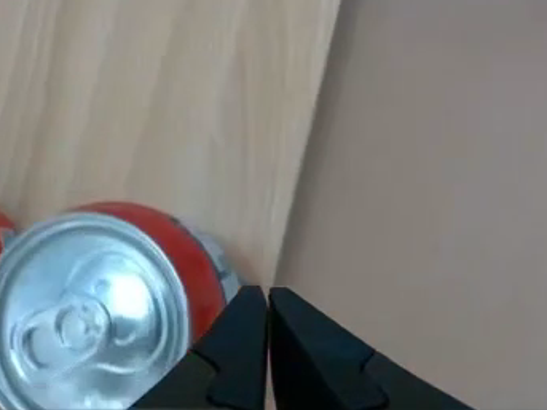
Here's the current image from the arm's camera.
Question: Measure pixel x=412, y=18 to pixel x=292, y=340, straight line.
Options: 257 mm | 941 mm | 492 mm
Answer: 257 mm

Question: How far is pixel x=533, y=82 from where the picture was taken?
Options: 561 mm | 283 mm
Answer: 283 mm

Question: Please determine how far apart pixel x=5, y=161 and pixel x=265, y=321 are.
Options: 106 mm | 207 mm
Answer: 207 mm

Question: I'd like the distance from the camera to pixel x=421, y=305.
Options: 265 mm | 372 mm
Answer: 265 mm

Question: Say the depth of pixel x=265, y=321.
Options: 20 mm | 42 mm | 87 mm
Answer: 87 mm

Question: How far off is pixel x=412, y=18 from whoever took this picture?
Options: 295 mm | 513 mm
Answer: 295 mm

